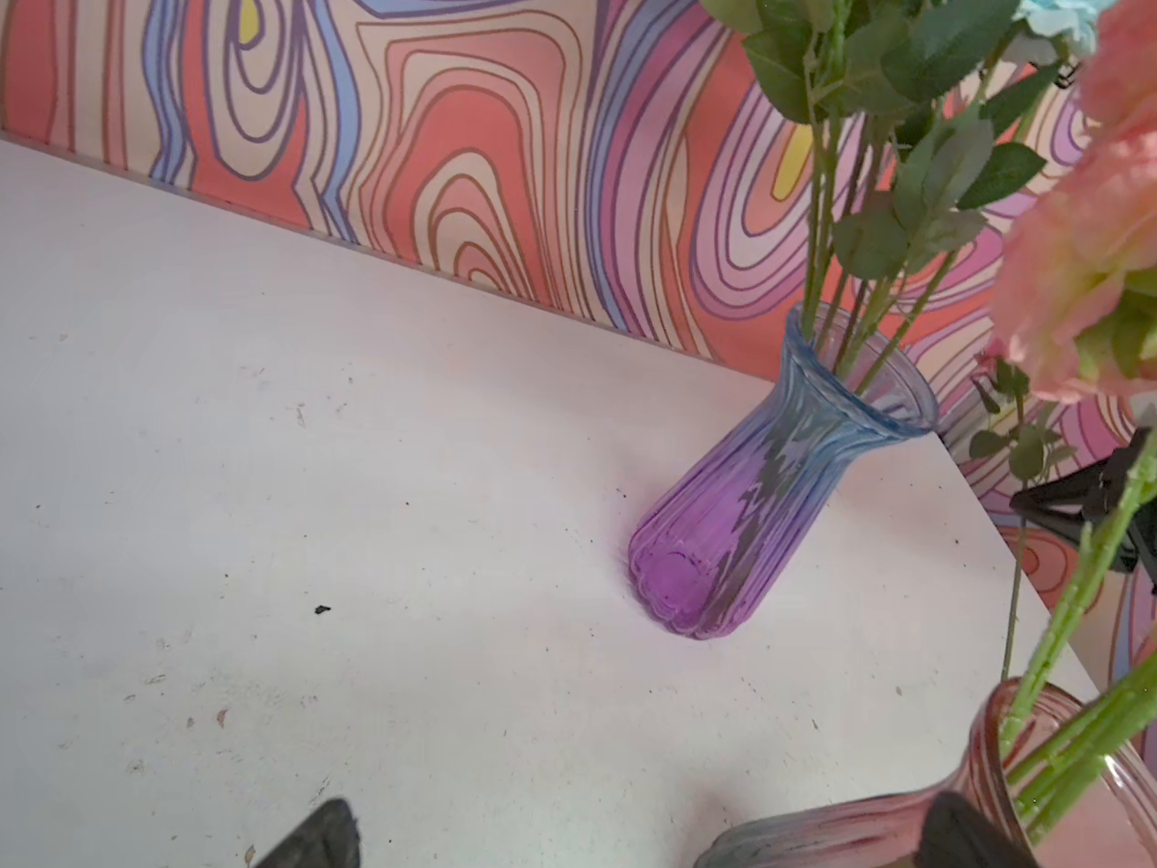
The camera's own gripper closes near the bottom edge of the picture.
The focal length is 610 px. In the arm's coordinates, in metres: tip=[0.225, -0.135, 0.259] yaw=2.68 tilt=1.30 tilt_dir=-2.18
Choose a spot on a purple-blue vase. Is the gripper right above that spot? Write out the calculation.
Purple-blue vase: at (711, 548)
Going straight down, the gripper lands: below the image
Error right in the image ≈ 0.143 m
Error up in the image ≈ 0.232 m
Image right, in the arm's axes = (cos(yaw), sin(yaw)) = (cos(2.68), sin(2.68)) = (-0.895, 0.445)
Image up, in the arm's axes = (-sin(yaw), cos(yaw)) = (-0.445, -0.895)
Move = error right × image right + error up × image up = 0.143 × (-0.895, 0.445) + 0.232 × (-0.445, -0.895) = (-0.231, -0.144) m
Target = tip + move = (0.225, -0.135) + (-0.231, -0.144) = (-0.006, -0.279) m
Distance to move = √((-0.231)² + (-0.144)²) = 0.272 m
Lined up (within 0.02 m)? 0.272 ≥ 0.02, so no
